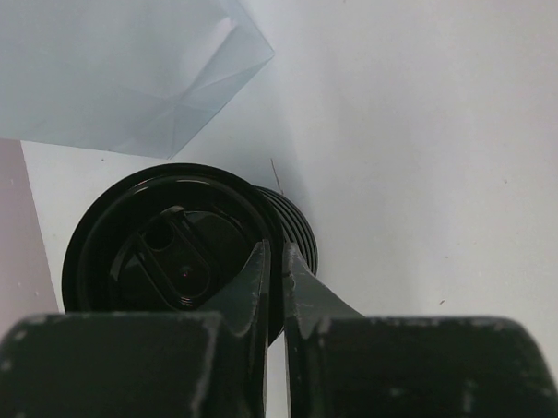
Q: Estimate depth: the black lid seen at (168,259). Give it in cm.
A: 16.1 cm
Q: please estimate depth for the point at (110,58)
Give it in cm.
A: 15.2 cm
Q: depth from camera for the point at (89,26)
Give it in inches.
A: 5.3 in
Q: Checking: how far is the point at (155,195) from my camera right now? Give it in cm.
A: 16.1 cm
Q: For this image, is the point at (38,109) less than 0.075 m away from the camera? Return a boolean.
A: false
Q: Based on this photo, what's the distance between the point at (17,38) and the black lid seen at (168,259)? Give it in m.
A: 0.099 m
